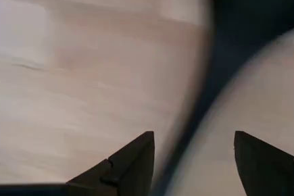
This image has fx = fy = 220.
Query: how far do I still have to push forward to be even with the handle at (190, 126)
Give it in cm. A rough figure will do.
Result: 4 centimeters
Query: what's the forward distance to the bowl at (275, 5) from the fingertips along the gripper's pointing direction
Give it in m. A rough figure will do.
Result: 0.04 meters
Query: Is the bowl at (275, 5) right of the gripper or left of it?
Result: Right
